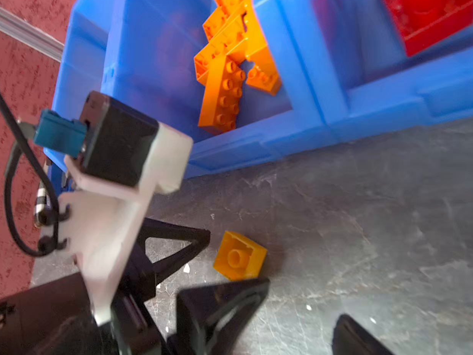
**How far in front of the tool tip does the red lego at (x=431, y=1) sit along the tool axis, ignoring sideways offset? Reply in plain English.**
112 mm ahead.

**what in-plane offset gets the end effector aligned with the red lego at (x=431, y=1) in the wrist cam view
Reply in plain English.**
Move 132 mm right and 110 mm up to align with the red lego at (x=431, y=1).

